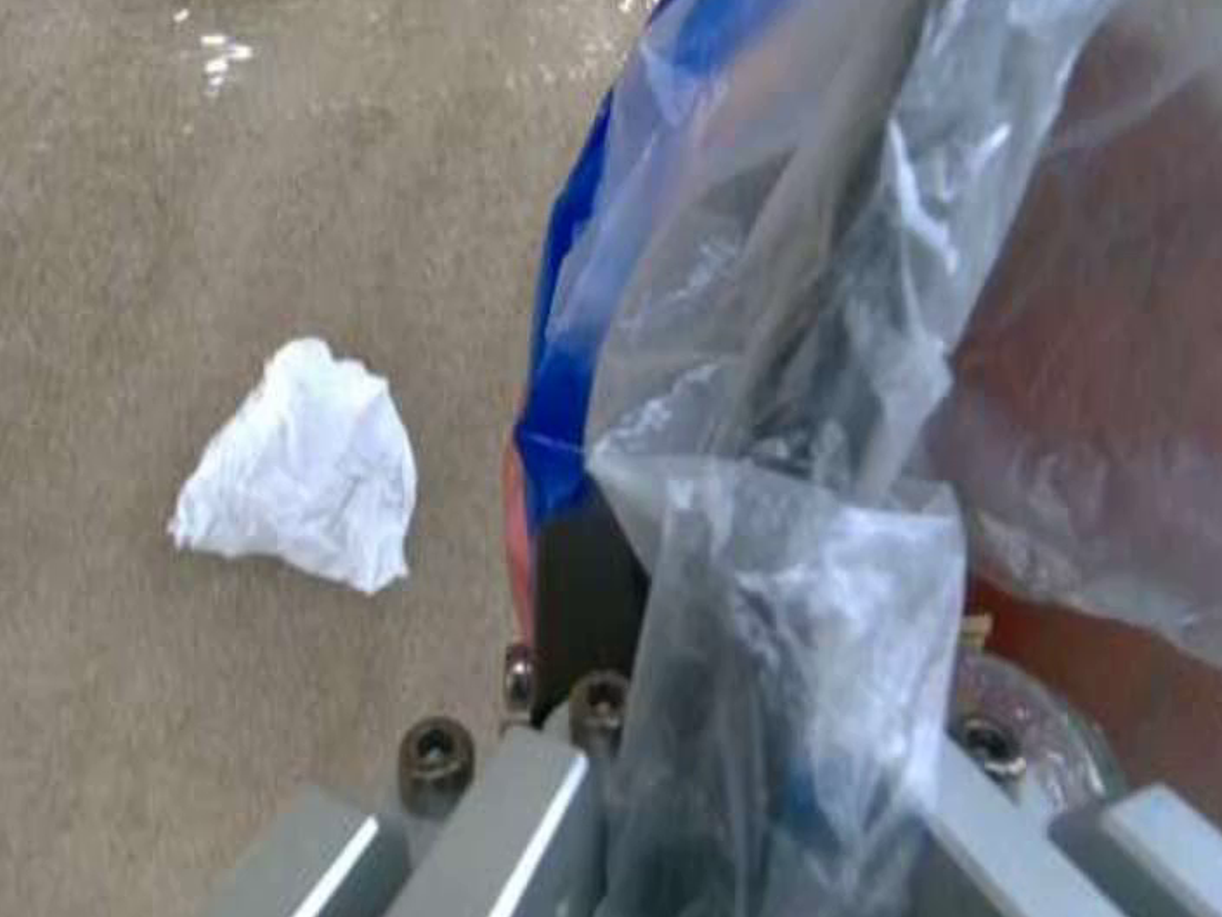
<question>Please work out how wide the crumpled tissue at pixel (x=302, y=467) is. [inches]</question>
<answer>It measures about 3.9 in.</answer>
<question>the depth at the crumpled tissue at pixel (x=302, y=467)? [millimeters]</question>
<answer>It's roughly 396 mm from the lens.</answer>
